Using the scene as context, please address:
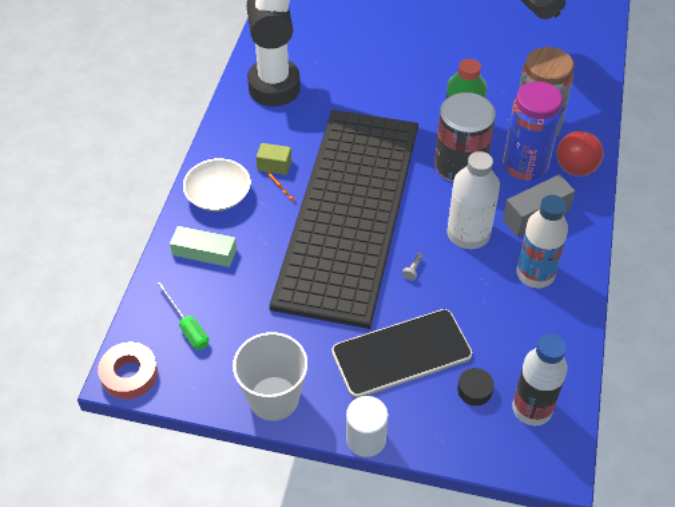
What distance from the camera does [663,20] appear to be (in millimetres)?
2524

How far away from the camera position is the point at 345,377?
1182mm

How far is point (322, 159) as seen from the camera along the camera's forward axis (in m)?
1.38

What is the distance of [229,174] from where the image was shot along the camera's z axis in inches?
54.19

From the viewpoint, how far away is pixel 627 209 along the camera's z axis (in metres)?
2.14

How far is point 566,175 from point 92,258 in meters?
1.08

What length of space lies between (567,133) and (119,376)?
0.72 metres

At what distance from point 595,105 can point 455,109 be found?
281 mm

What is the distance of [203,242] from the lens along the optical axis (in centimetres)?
128.5

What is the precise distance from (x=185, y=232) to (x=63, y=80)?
1.26 meters

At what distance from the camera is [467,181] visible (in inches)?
48.32

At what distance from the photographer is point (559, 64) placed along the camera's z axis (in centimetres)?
133.2

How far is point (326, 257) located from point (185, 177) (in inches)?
9.27

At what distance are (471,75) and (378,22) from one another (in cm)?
30.4

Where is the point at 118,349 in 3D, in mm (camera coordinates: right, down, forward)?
(-265, 116, 1194)

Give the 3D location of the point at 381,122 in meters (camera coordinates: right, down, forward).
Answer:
(0.064, -0.190, 1.428)

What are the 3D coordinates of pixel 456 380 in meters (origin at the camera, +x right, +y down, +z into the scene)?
(0.143, 0.152, 1.189)

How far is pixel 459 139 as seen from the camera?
1.31 m
